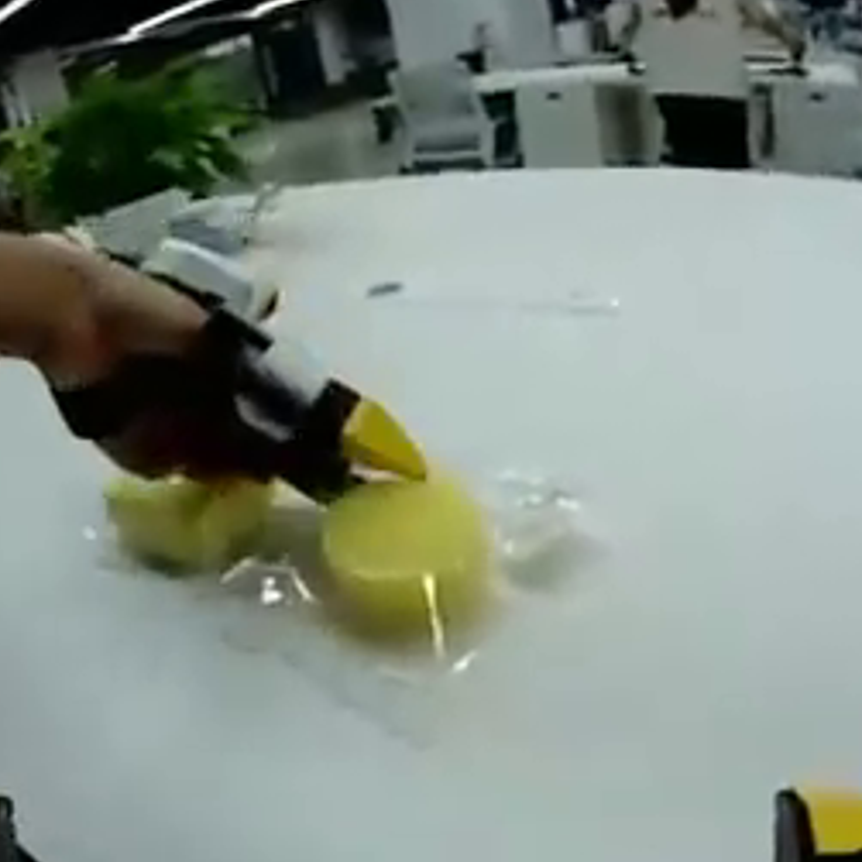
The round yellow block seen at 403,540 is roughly 0.074 metres across.
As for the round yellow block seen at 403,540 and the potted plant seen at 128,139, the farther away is the potted plant.
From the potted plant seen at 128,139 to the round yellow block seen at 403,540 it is 0.789 metres.
